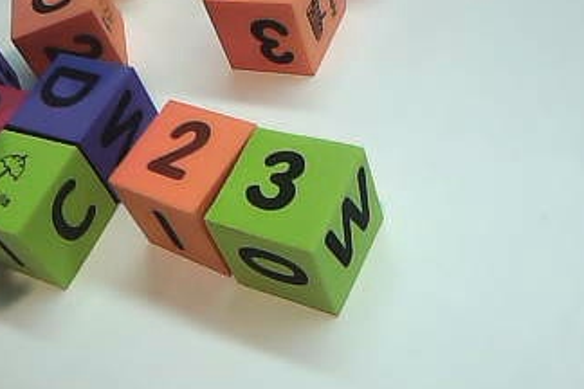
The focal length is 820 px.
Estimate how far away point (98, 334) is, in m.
0.37
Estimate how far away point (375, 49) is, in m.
0.42
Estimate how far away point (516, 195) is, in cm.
34.1
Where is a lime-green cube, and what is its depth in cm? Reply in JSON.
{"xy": [294, 213], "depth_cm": 31.4}
